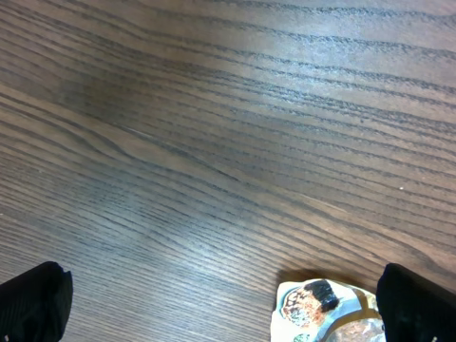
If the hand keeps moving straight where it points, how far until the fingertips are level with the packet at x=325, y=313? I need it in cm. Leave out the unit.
6.5
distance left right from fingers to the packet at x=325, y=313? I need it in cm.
right 7.1
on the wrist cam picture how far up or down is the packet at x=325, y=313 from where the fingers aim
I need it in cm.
down 9.4
